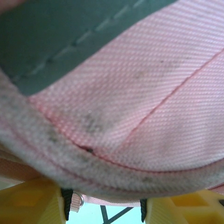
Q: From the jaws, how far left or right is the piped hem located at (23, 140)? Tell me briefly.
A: 23 mm left, approximately.
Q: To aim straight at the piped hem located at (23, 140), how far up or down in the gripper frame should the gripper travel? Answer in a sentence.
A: Nudge it 42 mm up.
